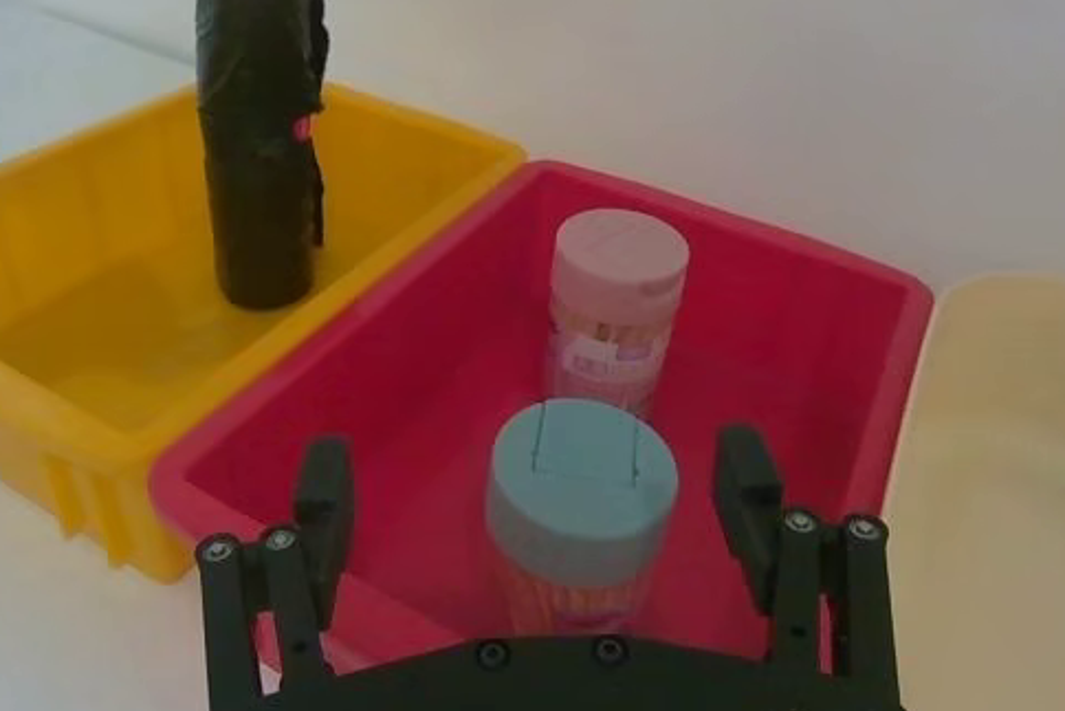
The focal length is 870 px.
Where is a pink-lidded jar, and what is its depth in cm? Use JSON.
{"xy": [619, 258], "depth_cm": 31.6}
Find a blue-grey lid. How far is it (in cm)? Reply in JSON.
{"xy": [579, 498], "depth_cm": 22.0}
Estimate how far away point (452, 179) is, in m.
0.43
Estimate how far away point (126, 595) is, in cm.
28.2
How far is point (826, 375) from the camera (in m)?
0.37
